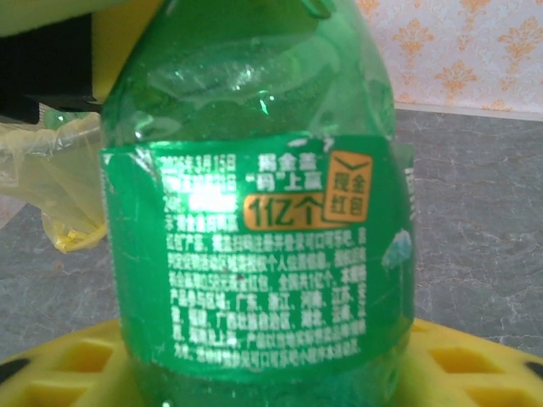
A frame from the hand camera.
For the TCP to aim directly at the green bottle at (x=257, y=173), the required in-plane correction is 0.3 cm to the left and 5.4 cm up.
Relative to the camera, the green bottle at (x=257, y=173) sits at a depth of 5.1 cm.
